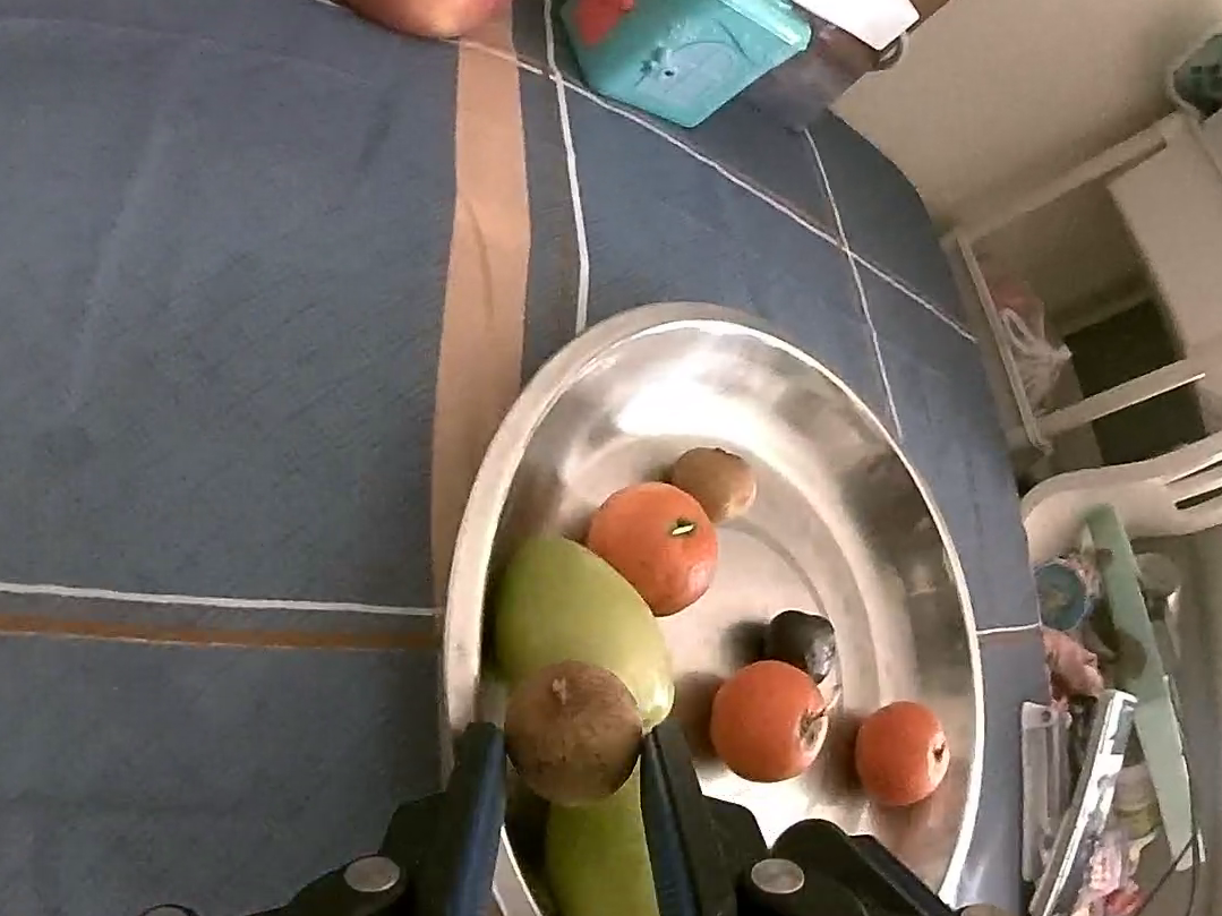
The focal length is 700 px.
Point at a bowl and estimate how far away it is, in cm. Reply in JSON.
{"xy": [880, 441], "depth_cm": 25.0}
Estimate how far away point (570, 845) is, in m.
0.15
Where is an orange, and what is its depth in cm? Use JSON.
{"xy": [654, 545], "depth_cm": 17.6}
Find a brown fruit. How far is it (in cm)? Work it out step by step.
Location: (573, 733)
Edge pixels: (557, 663), (591, 802)
Apparent size = √((591 - 557)² + (802 - 663)²) = 143 px
True size ≈ 2.6 cm
Depth = focal length × true size / apparent size = 700 × 2.6 / 143 = 12.7 cm
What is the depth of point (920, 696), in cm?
26.0
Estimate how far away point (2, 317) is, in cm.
11.6
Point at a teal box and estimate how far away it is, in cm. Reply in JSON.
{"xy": [681, 33], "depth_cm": 22.4}
